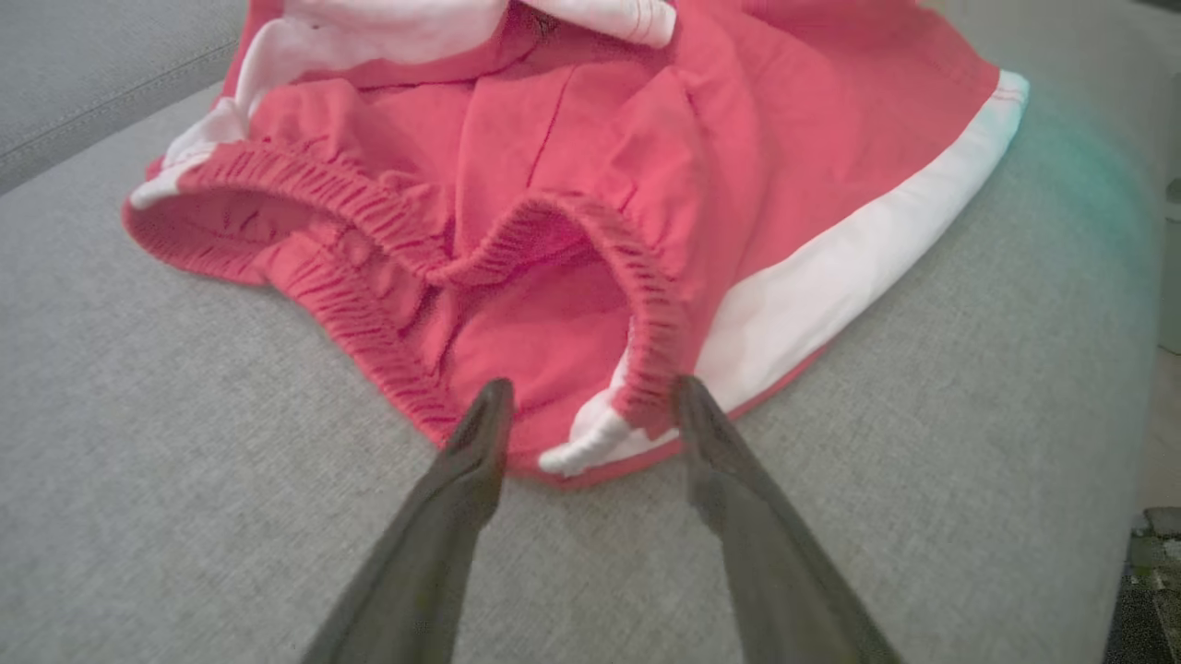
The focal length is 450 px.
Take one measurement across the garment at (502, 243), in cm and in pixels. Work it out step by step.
True size ≈ 26.5 cm
Opposite edges: (140, 243), (931, 243)
Apparent size = 931 − 140 = 791 px
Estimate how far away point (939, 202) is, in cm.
16.4
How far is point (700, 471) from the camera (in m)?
0.081
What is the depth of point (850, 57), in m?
0.208
